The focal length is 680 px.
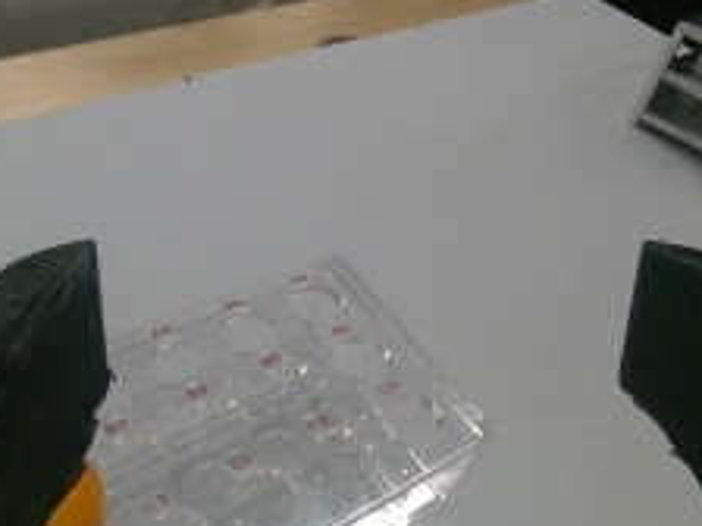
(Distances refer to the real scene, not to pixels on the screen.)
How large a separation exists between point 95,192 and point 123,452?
20.1 cm

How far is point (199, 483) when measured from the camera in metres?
0.168

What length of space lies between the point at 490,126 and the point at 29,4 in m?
1.839

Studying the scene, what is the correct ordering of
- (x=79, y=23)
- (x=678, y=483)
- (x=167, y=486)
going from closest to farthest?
(x=167, y=486) < (x=678, y=483) < (x=79, y=23)

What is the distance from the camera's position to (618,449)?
285 millimetres

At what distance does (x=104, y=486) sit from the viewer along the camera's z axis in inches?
6.36

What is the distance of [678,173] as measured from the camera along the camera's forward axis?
44.1 centimetres

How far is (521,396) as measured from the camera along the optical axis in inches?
11.60

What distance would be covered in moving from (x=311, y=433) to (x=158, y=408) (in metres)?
0.042

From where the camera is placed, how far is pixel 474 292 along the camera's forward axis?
33.5 centimetres

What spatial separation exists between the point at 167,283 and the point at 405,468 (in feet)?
0.530

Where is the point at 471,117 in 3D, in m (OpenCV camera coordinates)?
(0.077, -0.094, 0.448)

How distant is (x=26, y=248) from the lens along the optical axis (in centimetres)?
30.3

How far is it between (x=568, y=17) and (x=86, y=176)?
434mm

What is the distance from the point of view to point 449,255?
0.351 meters

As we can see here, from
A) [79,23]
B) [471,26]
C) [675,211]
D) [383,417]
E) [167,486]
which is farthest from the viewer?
[79,23]

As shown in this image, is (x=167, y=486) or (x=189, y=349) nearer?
(x=167, y=486)

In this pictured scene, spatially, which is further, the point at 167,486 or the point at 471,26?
the point at 471,26

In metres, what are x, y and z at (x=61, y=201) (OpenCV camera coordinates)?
(-0.145, -0.031, 0.328)

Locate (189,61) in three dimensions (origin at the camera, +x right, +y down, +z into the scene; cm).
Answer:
(-11.7, -14.5, 48.2)

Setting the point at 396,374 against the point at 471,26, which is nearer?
the point at 396,374

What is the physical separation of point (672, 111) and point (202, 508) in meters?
0.413

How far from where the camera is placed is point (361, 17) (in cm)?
57.5
